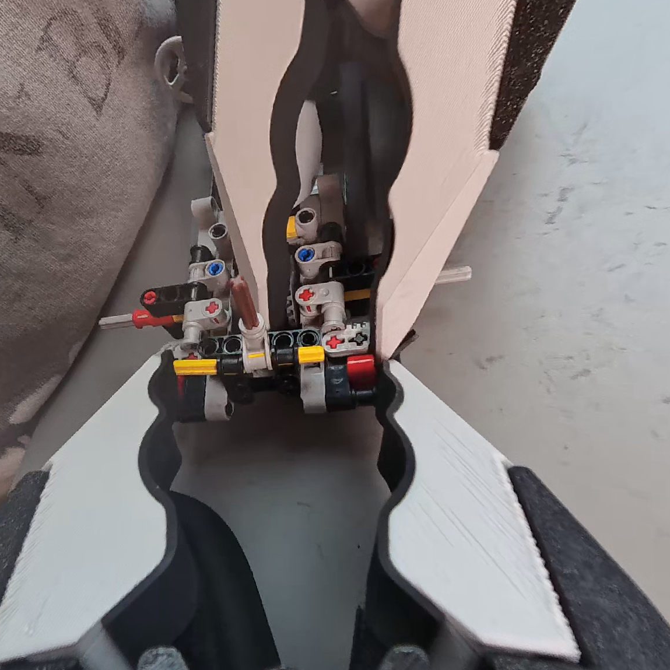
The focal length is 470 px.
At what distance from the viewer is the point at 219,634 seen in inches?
4.72

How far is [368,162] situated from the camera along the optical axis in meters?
0.21

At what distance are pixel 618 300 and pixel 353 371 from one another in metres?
0.09

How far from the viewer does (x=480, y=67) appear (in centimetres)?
11.9

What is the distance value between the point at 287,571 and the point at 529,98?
19.8 centimetres

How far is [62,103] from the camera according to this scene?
180 millimetres

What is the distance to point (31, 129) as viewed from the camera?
17.2cm

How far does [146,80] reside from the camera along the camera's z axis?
8.59 inches

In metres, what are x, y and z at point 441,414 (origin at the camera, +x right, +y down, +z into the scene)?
(0.023, 0.019, 0.108)

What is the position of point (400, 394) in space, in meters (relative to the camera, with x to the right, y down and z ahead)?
(0.015, 0.016, 0.116)

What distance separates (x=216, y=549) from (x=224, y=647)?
0.092 ft

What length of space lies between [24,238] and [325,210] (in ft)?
0.39

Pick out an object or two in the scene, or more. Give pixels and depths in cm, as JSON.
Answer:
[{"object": "brown axle", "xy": [249, 305], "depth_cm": 13.8}, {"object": "assembly", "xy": [260, 359], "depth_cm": 13.9}]

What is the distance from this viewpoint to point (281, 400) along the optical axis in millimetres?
170

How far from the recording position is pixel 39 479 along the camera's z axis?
0.08m
